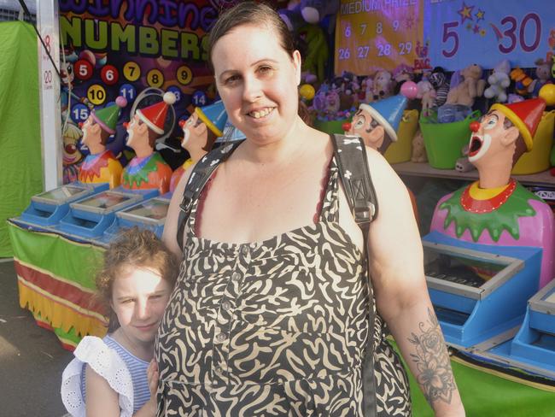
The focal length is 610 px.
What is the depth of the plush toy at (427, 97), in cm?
397.1
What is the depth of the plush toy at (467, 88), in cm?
375.8
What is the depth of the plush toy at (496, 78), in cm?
362.9
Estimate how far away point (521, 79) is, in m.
3.59
